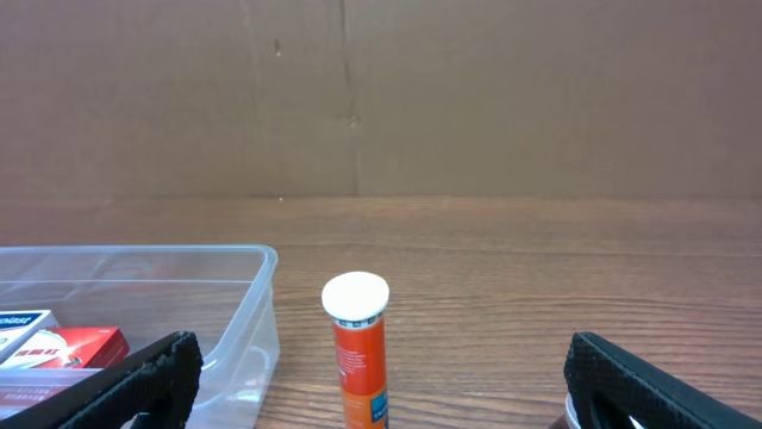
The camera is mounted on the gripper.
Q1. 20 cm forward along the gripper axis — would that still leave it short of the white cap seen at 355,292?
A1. no

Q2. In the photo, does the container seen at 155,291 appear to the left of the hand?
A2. yes

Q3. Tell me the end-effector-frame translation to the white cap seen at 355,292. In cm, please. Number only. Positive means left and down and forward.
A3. (1.2, 4.8, 9.2)

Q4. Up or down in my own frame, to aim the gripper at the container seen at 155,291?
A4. down

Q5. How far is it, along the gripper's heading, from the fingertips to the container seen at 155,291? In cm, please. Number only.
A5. 21.2

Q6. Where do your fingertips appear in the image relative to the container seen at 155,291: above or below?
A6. below

